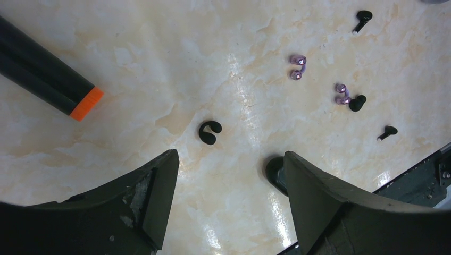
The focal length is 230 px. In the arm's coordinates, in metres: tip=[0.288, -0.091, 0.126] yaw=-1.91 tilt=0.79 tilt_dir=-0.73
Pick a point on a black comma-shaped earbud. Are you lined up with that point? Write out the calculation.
Black comma-shaped earbud: pixel (207, 138)
Spot straight below the gripper: (192, 130)
Gap right in the picture ≈ 0.014 m
Gap up in the picture ≈ -0.009 m
Picture right, in the arm's axes = (cos(yaw), sin(yaw)) = (cos(-1.91), sin(-1.91)) = (-0.333, -0.943)
Picture up, in the arm's axes = (-sin(yaw), cos(yaw)) = (0.943, -0.333)
Move = gap right × picture right + gap up × picture up = 0.014 × (-0.333, -0.943) + (-0.009) × (0.943, -0.333) = (-0.013, -0.010) m
Target = tip + move = (0.288, -0.091) + (-0.013, -0.010) = (0.275, -0.101) m
Distance to move = √((-0.013)² + (-0.010)²) = 0.016 m
Lined up (within 0.02 m)? 0.016 < 0.02, so yes
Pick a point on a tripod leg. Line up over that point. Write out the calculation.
Tripod leg: pixel (48, 74)
Spot straight below the gripper: (192, 130)
Gap right in the picture ≈ -0.118 m
Gap up in the picture ≈ 0.055 m
Picture right, in the arm's axes = (cos(yaw), sin(yaw)) = (cos(-1.91), sin(-1.91)) = (-0.333, -0.943)
Picture up, in the arm's axes = (-sin(yaw), cos(yaw)) = (0.943, -0.333)
Move = gap right × picture right + gap up × picture up = -0.118 × (-0.333, -0.943) + 0.055 × (0.943, -0.333) = (0.091, 0.093) m
Target = tip + move = (0.288, -0.091) + (0.091, 0.093) = (0.379, 0.002) m
Distance to move = √(0.091² + 0.093²) = 0.130 m
Lined up before moving (within 0.02 m)? 0.130 ≥ 0.02, so no
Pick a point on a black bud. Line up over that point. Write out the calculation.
Black bud: pixel (357, 102)
Spot straight below the gripper: (192, 130)
Gap right in the picture ≈ 0.236 m
Gap up in the picture ≈ 0.027 m
Picture right, in the arm's axes = (cos(yaw), sin(yaw)) = (cos(-1.91), sin(-1.91)) = (-0.333, -0.943)
Picture up, in the arm's axes = (-sin(yaw), cos(yaw)) = (0.943, -0.333)
Move = gap right × picture right + gap up × picture up = 0.236 × (-0.333, -0.943) + 0.027 × (0.943, -0.333) = (-0.053, -0.232) m
Target = tip + move = (0.288, -0.091) + (-0.053, -0.232) = (0.235, -0.323) m
Distance to move = √((-0.053)² + (-0.232)²) = 0.238 m
Lined up before moving (within 0.02 m)? 0.238 ≥ 0.02, so no
